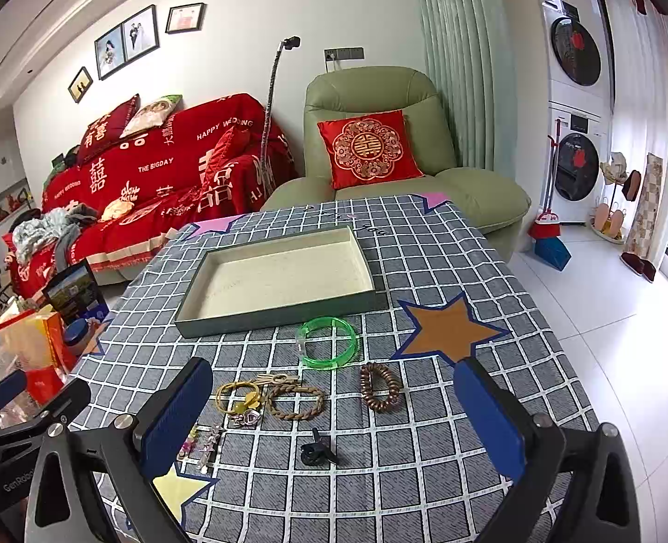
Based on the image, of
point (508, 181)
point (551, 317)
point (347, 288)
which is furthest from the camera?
point (551, 317)

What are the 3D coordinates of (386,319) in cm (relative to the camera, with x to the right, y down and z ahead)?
(6.9, 6.3, 36.6)

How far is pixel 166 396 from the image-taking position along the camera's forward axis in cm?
7.5

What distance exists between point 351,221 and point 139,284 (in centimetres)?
49.5

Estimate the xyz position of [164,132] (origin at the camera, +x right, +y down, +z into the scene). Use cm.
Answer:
(-112.2, -93.5, 148.6)

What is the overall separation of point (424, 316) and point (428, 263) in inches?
5.19

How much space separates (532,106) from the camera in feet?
2.973

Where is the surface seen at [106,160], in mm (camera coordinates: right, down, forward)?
(-1710, -855, 1522)

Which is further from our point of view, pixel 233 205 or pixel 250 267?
pixel 233 205

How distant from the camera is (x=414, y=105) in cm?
125.6

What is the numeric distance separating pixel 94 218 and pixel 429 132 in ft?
7.213

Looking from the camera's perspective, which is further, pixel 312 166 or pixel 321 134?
pixel 312 166

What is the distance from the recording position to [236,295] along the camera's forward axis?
1.456 ft

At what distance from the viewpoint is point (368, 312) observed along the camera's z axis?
38.4 cm

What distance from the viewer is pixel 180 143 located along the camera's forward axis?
1.525 meters

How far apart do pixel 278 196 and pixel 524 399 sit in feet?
3.205

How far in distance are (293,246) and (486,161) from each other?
43.01 inches

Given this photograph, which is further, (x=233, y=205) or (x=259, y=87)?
(x=259, y=87)

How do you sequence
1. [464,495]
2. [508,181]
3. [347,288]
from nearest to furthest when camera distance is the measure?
[464,495], [347,288], [508,181]

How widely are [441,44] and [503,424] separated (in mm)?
1790

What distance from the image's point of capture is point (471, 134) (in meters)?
1.178

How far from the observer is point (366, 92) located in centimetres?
124.6

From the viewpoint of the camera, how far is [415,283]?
422 millimetres
